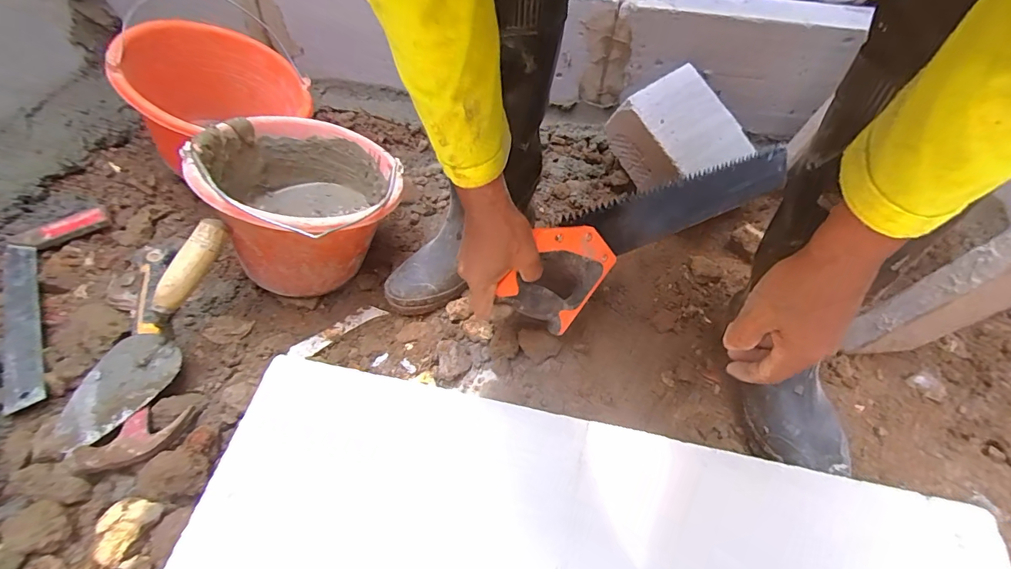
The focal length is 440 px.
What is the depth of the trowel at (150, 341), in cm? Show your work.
Edge pixels: (211, 218), (91, 445)
Real size ≈ 28.4 cm
Apparent size = √((211 - 91)² + (445 - 218)²) = 257 px
Distance from the camera = focal length · real size / apparent size = 440 · 28.4 / 257 = 48.6 cm
